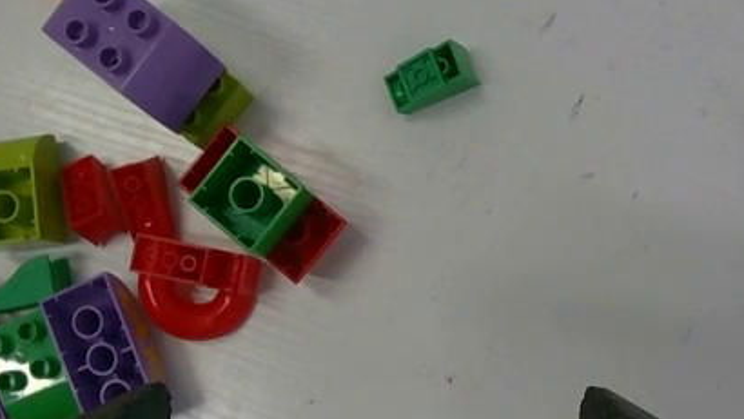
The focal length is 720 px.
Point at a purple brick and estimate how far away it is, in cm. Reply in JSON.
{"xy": [111, 28], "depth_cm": 24.9}
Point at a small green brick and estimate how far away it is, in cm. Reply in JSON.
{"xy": [247, 194], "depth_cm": 27.0}
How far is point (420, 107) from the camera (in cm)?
29.1
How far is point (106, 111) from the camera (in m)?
0.31
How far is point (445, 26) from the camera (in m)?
0.29
